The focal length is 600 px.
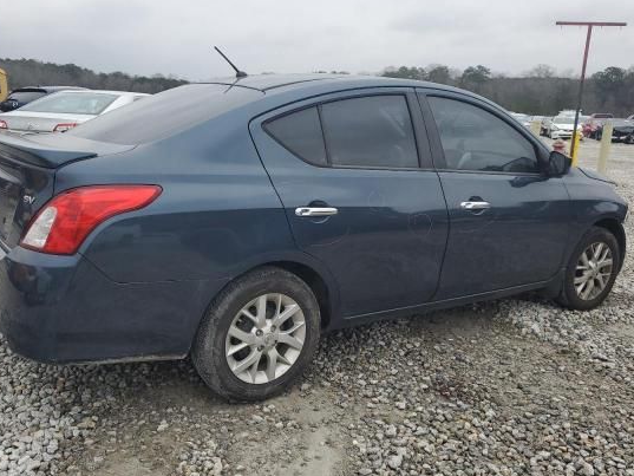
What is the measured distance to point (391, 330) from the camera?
3.99m

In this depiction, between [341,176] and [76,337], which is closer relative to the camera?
[76,337]

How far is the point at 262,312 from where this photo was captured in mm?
2902

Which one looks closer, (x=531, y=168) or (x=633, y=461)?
(x=633, y=461)

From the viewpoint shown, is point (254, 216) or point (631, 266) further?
point (631, 266)

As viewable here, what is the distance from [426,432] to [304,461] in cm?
62

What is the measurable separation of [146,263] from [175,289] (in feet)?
0.60

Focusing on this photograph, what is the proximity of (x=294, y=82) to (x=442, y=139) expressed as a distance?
0.95 m

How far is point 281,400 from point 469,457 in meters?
0.95

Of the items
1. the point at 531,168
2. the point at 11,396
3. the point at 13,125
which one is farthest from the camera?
the point at 13,125

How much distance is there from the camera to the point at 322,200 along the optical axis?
9.78ft

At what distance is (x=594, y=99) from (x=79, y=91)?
79468 mm

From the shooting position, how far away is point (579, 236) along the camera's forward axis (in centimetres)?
435

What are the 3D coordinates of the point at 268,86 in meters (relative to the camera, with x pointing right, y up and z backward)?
(-0.27, 0.83, -3.28)

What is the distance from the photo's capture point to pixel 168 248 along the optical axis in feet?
8.41

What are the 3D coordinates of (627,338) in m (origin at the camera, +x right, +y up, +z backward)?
(2.11, -0.68, -4.10)

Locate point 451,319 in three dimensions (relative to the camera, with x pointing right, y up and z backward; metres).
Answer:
(0.95, -0.57, -4.23)

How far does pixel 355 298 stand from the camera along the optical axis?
3.25 m

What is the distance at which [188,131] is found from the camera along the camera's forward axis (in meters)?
2.82

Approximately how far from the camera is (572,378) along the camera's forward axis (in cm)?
346

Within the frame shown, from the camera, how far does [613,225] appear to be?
4.67 m

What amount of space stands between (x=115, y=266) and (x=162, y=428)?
2.70 ft

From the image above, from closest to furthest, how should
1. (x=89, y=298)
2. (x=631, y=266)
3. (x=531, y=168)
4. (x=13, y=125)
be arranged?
(x=89, y=298) → (x=531, y=168) → (x=631, y=266) → (x=13, y=125)
